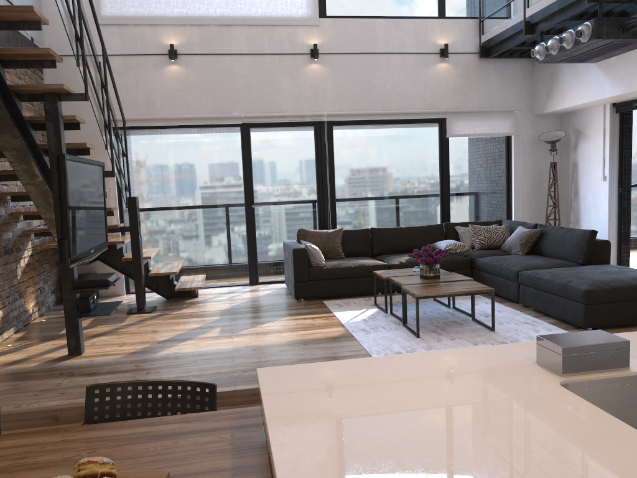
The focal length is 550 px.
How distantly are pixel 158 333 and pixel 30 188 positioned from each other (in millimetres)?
1606

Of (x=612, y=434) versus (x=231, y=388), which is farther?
(x=231, y=388)

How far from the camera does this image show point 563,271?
4.97 m

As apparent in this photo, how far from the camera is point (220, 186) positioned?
273 inches

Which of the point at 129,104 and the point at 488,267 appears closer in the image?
the point at 488,267

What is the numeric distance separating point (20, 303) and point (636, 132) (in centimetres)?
4366

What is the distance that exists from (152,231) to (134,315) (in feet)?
4.93

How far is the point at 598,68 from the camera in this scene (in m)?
6.13

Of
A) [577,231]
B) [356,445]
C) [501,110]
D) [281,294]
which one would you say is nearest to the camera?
[356,445]

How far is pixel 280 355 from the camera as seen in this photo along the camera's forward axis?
4.09 meters

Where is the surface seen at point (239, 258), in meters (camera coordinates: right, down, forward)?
(-1.01, 0.14, 7.06)

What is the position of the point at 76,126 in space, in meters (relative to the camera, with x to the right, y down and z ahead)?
(-1.94, -0.97, 4.42)

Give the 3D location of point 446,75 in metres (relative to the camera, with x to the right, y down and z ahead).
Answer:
(1.67, -2.24, 7.21)

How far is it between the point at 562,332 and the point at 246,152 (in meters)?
4.26

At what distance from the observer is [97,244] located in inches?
176

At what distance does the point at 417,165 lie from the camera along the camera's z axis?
7.35 meters

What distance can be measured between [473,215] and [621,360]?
247 inches

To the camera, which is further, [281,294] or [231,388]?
[281,294]

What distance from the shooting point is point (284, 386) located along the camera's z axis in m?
1.47

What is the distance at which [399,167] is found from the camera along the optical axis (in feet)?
24.0

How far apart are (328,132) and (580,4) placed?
10.1 ft

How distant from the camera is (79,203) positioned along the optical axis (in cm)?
398

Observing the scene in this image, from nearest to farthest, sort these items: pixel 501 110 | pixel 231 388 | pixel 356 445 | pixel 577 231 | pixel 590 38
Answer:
pixel 356 445 < pixel 231 388 < pixel 590 38 < pixel 577 231 < pixel 501 110
